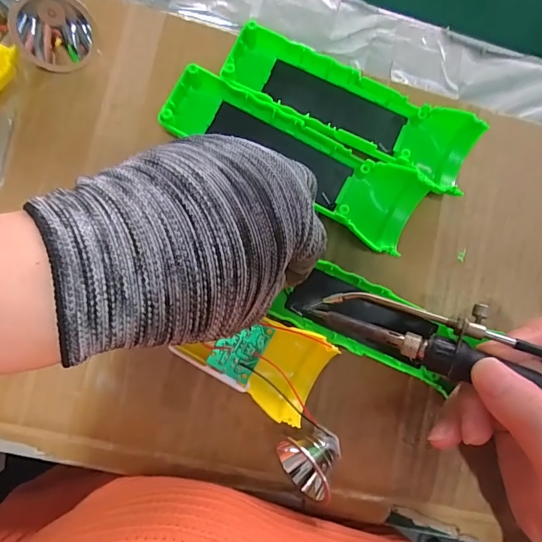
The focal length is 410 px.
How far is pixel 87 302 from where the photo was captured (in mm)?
130

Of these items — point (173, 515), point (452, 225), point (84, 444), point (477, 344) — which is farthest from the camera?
point (452, 225)

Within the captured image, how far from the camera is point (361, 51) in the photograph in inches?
11.05

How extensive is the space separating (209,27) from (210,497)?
280mm

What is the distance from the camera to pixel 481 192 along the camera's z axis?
0.916 ft

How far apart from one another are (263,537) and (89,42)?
285 millimetres

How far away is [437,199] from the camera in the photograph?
27.5cm

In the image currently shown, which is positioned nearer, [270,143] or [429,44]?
[270,143]

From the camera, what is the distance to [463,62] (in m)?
0.291

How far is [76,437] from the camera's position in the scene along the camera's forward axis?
0.241m

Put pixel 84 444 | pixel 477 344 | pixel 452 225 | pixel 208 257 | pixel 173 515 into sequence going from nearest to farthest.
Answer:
pixel 208 257 < pixel 173 515 < pixel 477 344 < pixel 84 444 < pixel 452 225

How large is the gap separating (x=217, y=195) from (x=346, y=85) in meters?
0.161

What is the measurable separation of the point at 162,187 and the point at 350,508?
231mm

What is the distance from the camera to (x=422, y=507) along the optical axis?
26.1 cm

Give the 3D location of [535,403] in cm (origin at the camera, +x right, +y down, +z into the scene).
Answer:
(11.6, 5.8, 17.9)

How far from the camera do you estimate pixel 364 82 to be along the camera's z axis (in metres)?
0.256

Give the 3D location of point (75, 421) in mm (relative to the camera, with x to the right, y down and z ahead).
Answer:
(-116, 89, 241)

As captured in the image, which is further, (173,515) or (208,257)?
(173,515)

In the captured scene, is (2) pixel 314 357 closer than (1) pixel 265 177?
No

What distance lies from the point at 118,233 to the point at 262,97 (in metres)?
0.148

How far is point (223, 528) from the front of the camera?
0.188 meters

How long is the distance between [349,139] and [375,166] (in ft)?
0.078

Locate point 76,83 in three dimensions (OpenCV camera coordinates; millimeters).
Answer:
(-120, -116, 250)
